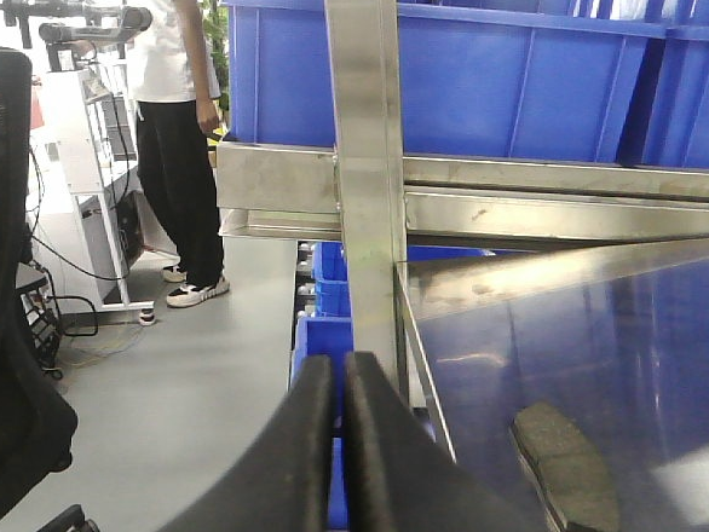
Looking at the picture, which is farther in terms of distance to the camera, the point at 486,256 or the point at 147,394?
the point at 147,394

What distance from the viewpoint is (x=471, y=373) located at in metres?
0.432

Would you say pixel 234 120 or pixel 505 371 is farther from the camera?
pixel 234 120

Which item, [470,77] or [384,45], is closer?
[384,45]

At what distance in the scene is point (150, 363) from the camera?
1.919 meters

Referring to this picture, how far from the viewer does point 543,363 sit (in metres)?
0.441

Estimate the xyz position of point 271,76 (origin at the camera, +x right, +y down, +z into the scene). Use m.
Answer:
(-0.094, -0.216, 0.670)

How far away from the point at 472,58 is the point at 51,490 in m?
1.363

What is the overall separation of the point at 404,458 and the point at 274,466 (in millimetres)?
17

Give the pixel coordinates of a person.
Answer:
(183,161)

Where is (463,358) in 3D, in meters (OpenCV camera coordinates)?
(0.082, 0.069, 0.453)

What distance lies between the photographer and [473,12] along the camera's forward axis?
0.635 metres

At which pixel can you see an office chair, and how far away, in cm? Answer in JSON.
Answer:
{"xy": [1, 380], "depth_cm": 86.1}

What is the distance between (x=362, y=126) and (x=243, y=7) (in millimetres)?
200

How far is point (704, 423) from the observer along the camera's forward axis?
371 mm

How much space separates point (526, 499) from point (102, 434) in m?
1.528

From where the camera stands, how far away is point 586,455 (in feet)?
1.116

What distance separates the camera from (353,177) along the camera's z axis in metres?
0.609

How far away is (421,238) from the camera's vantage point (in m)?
0.676
